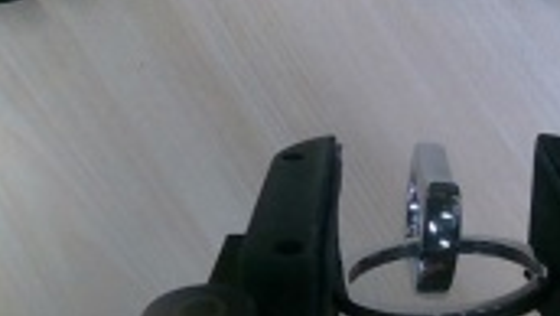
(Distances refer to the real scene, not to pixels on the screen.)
Pixel (249, 11) and pixel (268, 154) sit about 4.3cm from each other.
Measured point to point, pixel (24, 285) and pixel (421, 11) are 14.9cm apart.
The distance between the lens and pixel (356, 14) is 20.7cm.
From the viewpoint of this photo, pixel (249, 11) is 21.3cm away.
